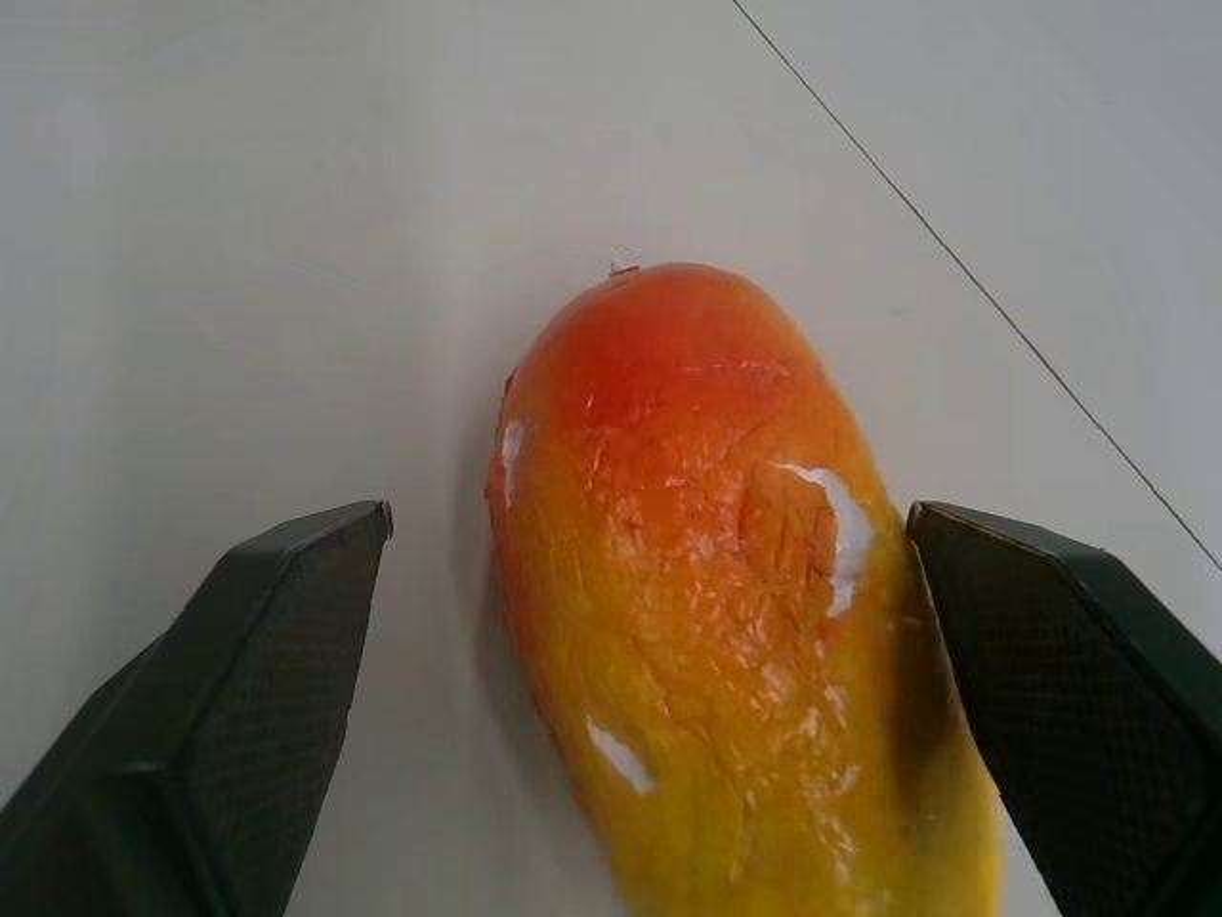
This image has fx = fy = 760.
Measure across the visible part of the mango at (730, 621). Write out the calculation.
Physical size ≈ 4.6 cm
Endpoints: (531, 693), (909, 558)
Size in the image = √((909 - 531)² + (693 - 558)²) = 401 px
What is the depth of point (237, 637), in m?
0.062
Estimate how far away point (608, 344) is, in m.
0.089
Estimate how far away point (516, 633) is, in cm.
8.7
